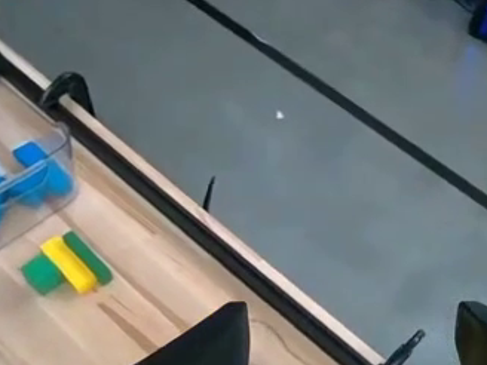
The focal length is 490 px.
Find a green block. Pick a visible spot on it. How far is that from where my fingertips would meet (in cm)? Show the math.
Where the fingertips would meet: at (361, 320), depth ≈ 10.9 cm
Green block: at (82, 250), depth ≈ 57.4 cm
Forward = object depth − fingertip depth = 57.4 − 10.9 = 46.5 cm
Right of the fingertips ≈ -28.7 cm
Down from the fingertips ≈ -0.5 cm
Total distance = √(forward² + right² + down²) = √(46.5² + (-28.7)² + (-0.5)²) = 54.6 cm
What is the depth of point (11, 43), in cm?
203.1
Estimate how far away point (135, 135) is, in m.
1.875
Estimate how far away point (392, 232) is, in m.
1.842
